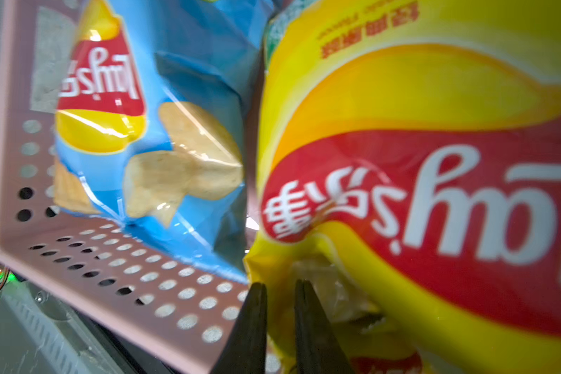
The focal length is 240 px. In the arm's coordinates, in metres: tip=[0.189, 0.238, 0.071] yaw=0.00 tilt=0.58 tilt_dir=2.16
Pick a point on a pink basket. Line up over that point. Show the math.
Pink basket: at (165, 304)
Going straight down, the gripper lands at: (277, 295)
Offset right in the image ≈ -0.082 m
Offset up in the image ≈ -0.032 m
Image right, in the arm's axes = (cos(yaw), sin(yaw)) = (cos(0.00), sin(0.00)) = (1.000, 0.000)
Image up, in the arm's axes = (-sin(yaw), cos(yaw)) = (0.000, 1.000)
Move = offset right × image right + offset up × image up = -0.082 × (1.000, 0.000) + (-0.032) × (0.000, 1.000) = (-0.082, -0.032) m
Goal = tip + move = (0.189, 0.238) + (-0.082, -0.032) = (0.107, 0.206) m
Distance to move = √((-0.082)² + (-0.032)²) = 0.088 m
Lined up to begin with (within 0.02 m)? 0.088 ≥ 0.02, so no
